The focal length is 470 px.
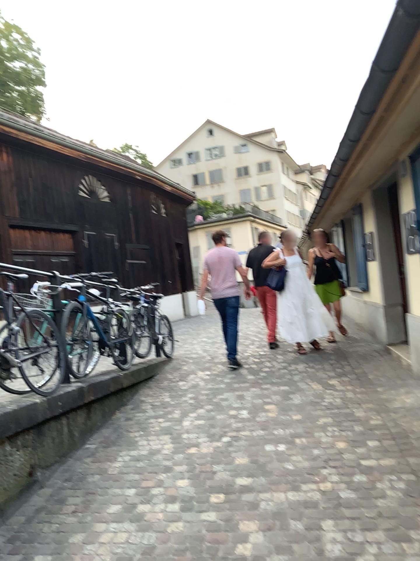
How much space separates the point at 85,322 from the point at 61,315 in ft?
1.85

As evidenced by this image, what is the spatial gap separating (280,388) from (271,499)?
2236 millimetres

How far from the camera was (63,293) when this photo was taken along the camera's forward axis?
4219mm

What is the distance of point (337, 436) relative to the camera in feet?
11.7

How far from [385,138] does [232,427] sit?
2.79 metres

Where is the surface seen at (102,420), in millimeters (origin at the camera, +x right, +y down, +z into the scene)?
(-1029, 1349, 4453)

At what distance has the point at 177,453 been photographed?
3.58 meters

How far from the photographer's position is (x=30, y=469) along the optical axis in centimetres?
325

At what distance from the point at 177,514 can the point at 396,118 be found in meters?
3.05

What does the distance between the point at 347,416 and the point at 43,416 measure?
2433 millimetres

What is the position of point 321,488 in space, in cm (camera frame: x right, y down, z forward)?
(67, 126, 282)

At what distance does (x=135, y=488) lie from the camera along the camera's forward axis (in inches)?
122

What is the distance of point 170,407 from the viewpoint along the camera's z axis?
4695 mm

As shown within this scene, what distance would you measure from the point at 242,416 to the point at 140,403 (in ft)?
4.11

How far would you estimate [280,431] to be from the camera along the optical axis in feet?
12.4

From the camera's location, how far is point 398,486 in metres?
2.76

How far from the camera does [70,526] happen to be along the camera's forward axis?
2736 millimetres

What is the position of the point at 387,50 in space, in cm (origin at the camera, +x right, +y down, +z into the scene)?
(99, -128, 263)
